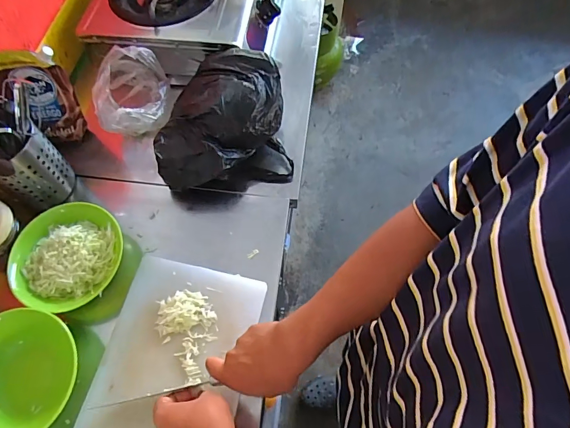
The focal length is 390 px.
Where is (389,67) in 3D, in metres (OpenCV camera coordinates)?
(0.482, -0.679, 1.827)

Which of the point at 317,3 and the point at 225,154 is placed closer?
the point at 225,154

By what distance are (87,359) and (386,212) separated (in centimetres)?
117.2

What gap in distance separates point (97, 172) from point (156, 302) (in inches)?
14.13

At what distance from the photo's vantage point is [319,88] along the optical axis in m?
1.739

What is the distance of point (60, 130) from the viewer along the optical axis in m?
0.678

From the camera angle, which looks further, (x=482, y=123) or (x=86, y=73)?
(x=482, y=123)

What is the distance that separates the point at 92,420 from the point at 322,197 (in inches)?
45.69

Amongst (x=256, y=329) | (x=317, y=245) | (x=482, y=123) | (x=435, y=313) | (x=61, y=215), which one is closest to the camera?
(x=435, y=313)

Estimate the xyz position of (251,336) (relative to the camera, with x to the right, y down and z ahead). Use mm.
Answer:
(-42, 152, 480)

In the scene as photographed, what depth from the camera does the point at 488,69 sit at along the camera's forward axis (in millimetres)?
1869

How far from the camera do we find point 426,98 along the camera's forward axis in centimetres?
176.8

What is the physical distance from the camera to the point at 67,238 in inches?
22.27

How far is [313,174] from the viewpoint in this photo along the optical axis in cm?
157.4

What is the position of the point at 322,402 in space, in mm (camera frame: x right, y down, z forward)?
(113, 580, 1200)

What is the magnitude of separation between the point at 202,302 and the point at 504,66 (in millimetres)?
1914

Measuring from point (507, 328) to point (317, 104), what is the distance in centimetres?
155.9

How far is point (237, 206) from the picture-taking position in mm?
666

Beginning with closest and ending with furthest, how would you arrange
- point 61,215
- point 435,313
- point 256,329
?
1. point 435,313
2. point 256,329
3. point 61,215

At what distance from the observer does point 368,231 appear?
1483 millimetres

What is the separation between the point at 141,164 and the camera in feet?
2.443

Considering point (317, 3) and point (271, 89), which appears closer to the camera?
point (271, 89)

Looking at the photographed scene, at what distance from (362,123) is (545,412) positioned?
62.16 inches
